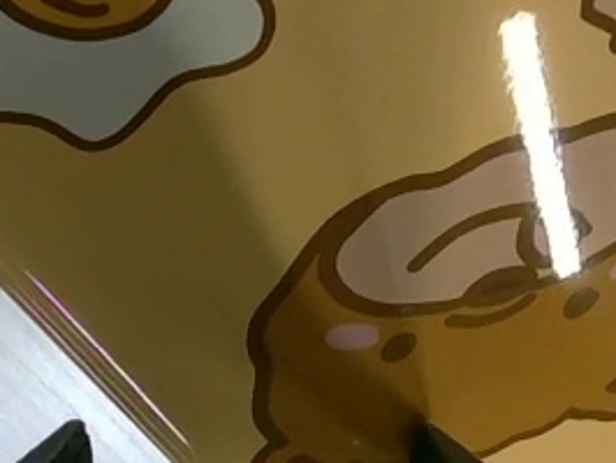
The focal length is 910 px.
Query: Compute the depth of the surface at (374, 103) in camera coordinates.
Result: About 0.101 m.
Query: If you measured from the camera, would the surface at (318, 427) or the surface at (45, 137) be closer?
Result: Closer: the surface at (45, 137)
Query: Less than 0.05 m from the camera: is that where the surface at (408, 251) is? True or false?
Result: false
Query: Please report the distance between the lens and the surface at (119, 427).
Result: About 0.211 m from the camera.
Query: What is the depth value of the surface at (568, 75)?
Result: The depth is 0.108 m.
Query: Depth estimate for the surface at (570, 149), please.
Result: 0.116 m.
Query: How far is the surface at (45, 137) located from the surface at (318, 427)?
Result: That's roughly 0.066 m.
